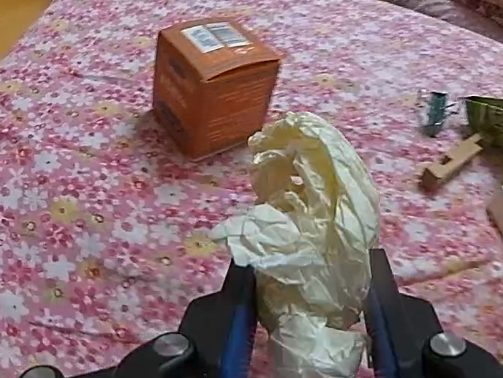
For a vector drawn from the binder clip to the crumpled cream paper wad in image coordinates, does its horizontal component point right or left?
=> Left
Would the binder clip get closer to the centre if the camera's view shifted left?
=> No
